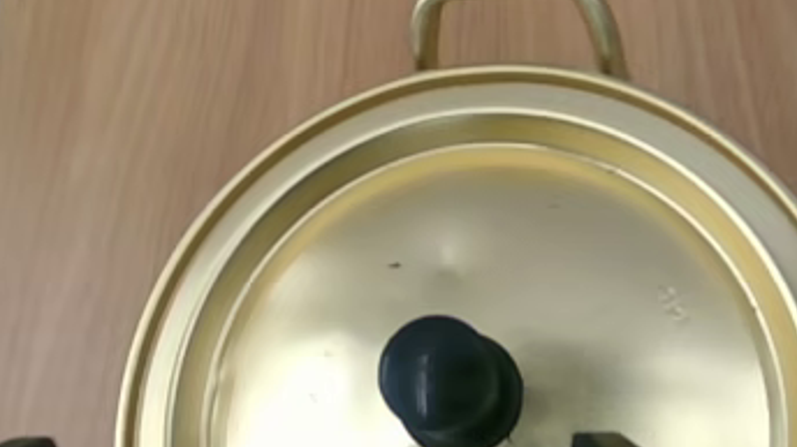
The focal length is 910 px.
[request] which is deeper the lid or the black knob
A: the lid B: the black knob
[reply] A: the lid
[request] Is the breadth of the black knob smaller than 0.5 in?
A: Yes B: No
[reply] B: No
